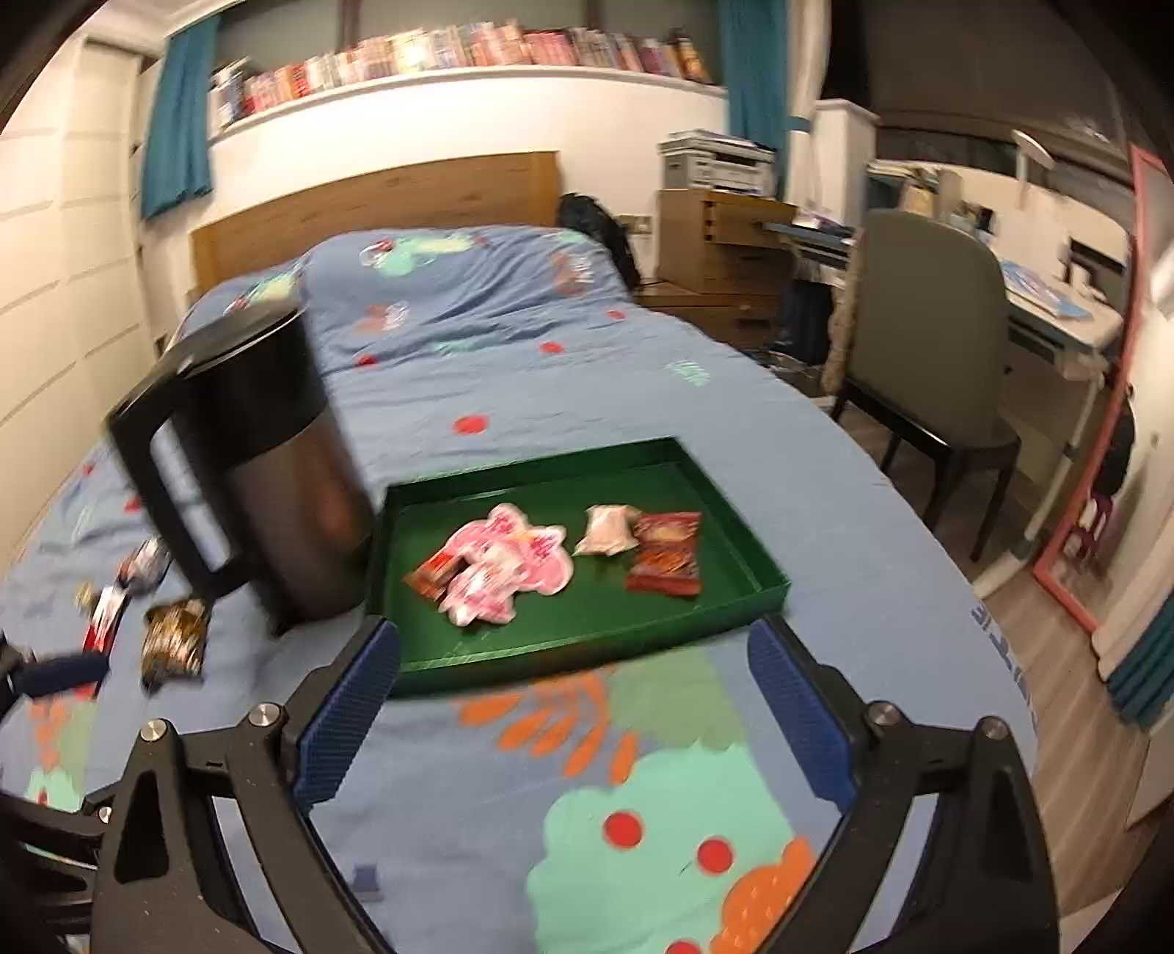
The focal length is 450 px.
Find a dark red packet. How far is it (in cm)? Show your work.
Pixel: (665, 555)
Endpoints: (635, 554), (695, 554)
Size in the image = 695 - 635 = 60 px
Real size ~ 4.9 cm
Depth = focal length * real size / size in the image = 450 * 4.9 / 60 = 36.8 cm
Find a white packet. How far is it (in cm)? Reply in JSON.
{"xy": [606, 530], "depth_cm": 36.5}
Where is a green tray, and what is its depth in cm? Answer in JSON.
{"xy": [558, 646], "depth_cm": 26.8}
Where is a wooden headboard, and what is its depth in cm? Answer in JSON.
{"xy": [382, 206], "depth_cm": 137.4}
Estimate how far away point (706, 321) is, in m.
1.65
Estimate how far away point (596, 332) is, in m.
0.86
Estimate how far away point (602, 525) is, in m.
0.37
